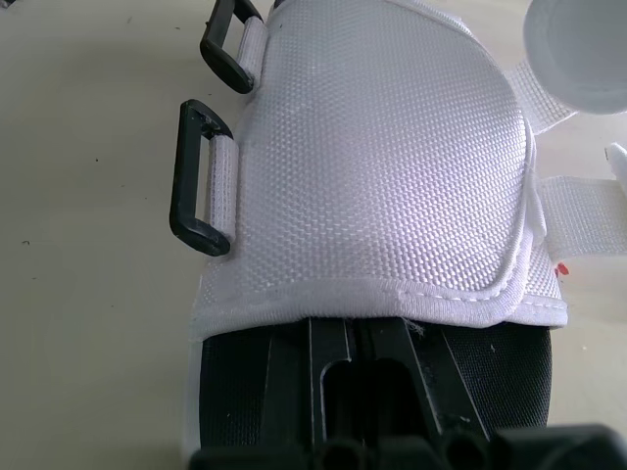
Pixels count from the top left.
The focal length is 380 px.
Question: I'd like the distance from the camera to the spot at (x=250, y=250).
Answer: 3.1 in

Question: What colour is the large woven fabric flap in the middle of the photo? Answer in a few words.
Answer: White

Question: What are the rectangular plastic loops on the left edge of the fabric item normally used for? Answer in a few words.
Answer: Threading and fastening straps

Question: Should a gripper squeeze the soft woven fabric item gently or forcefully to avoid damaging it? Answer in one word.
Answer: Gently

Question: What is the depth value of the spot at (x=450, y=277)?
Answer: 2.9 in

